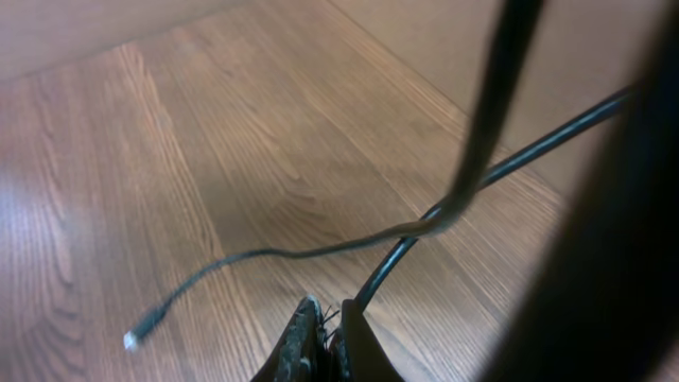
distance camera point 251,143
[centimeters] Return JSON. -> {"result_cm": 48.8}
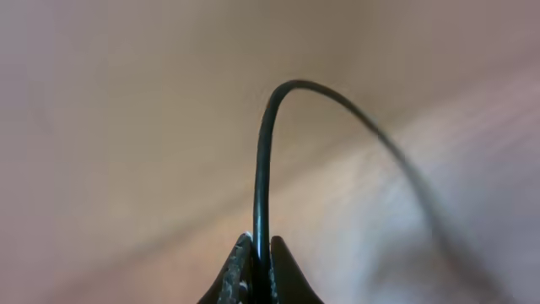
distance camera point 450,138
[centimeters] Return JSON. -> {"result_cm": 24.9}
